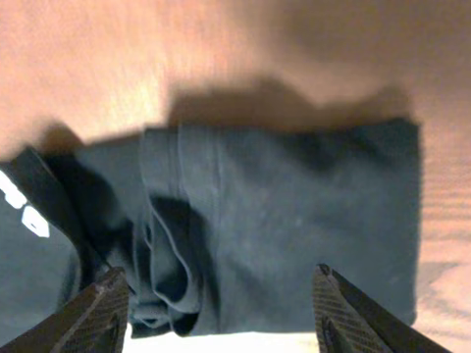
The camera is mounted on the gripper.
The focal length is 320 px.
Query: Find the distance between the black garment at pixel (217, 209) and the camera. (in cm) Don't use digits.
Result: twenty centimetres
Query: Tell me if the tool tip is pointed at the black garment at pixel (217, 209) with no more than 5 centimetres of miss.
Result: yes
